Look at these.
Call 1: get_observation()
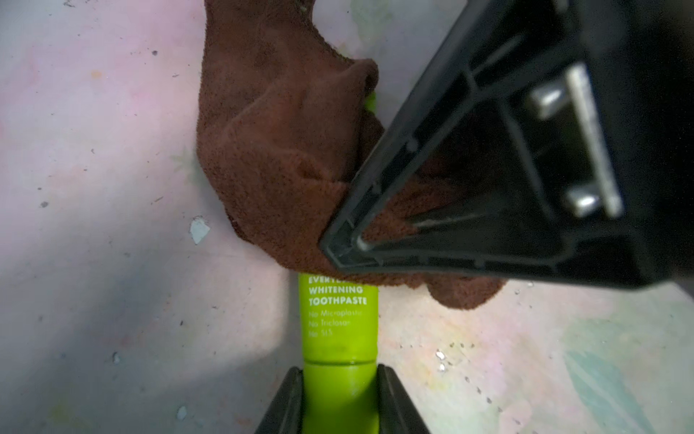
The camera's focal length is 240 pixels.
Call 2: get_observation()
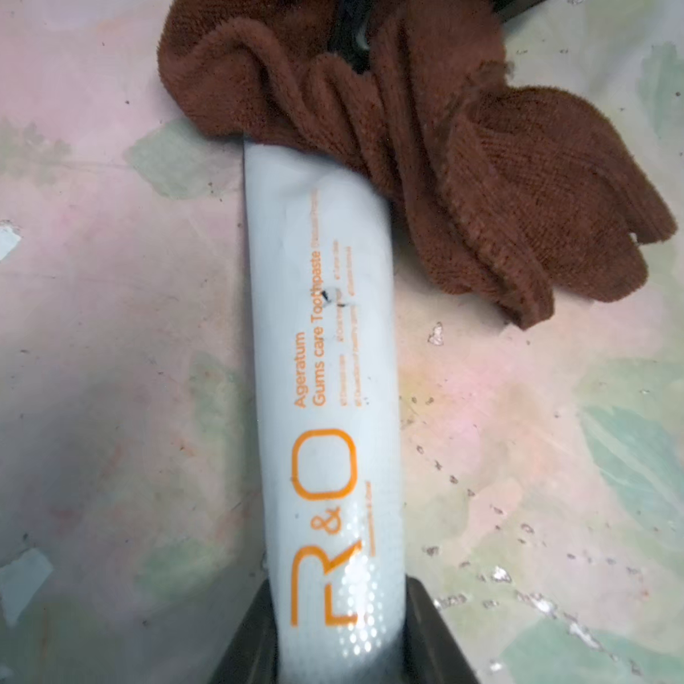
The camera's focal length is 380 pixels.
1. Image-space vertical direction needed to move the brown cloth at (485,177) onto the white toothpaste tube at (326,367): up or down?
down
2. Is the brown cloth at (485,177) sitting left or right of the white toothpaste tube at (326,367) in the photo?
right
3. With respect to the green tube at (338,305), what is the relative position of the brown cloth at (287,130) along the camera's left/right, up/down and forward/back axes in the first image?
2.5cm to the left, 6.9cm up, 3.2cm forward
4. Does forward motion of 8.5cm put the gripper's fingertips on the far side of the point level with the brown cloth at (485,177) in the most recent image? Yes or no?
yes
